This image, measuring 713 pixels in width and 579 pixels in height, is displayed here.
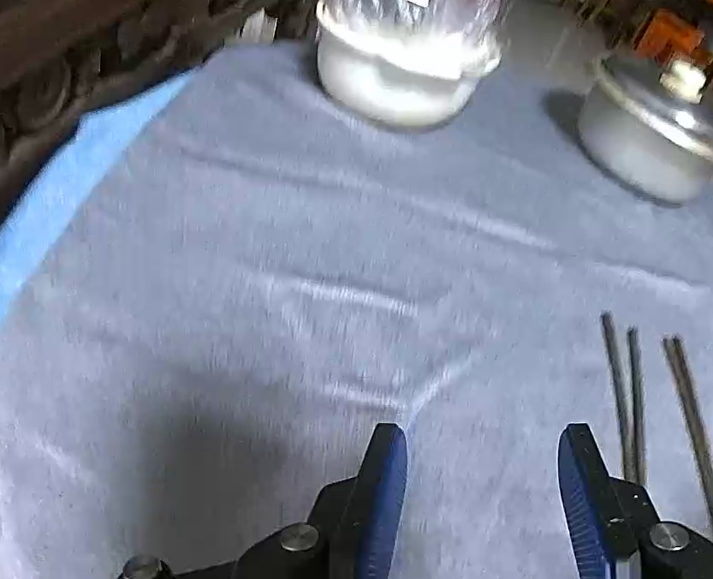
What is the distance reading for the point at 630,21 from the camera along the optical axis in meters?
3.46

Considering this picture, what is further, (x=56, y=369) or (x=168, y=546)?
(x=56, y=369)

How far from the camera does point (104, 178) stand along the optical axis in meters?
0.34

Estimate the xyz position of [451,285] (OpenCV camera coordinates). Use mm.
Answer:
(64, -3, 354)

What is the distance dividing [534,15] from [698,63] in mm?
1433

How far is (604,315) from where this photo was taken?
0.36 metres

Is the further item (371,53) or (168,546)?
(371,53)

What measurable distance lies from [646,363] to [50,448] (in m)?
0.39

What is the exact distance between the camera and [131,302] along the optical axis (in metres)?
0.29

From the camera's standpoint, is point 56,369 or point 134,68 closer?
point 56,369

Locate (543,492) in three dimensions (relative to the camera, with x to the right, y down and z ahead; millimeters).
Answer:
(99, 112, 260)

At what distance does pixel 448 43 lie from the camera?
0.40m

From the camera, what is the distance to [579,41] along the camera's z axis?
3.13 meters

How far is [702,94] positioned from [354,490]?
2.012 feet

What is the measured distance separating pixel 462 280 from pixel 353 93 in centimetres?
20.9

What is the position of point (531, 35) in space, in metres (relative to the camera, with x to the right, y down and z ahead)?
(1.005, -1.591, 2.857)

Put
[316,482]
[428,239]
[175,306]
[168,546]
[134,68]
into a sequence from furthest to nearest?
[134,68] → [428,239] → [175,306] → [316,482] → [168,546]

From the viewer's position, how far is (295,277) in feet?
1.08

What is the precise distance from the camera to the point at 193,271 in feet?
1.03

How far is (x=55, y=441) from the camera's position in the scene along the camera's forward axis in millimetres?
224

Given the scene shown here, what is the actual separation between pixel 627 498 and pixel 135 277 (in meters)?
0.29

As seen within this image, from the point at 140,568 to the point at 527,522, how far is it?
0.23 m

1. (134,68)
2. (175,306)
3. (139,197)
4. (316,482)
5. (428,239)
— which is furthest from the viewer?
(134,68)
